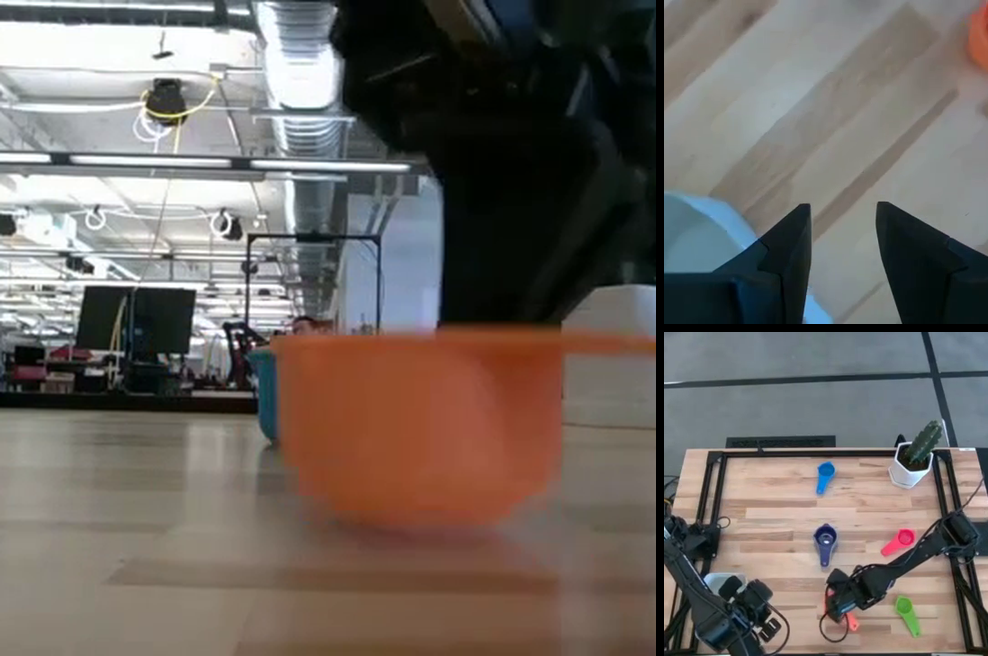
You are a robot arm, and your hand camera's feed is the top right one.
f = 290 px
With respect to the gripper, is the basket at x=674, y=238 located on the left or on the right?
left
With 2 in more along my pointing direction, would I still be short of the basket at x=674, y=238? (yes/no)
yes
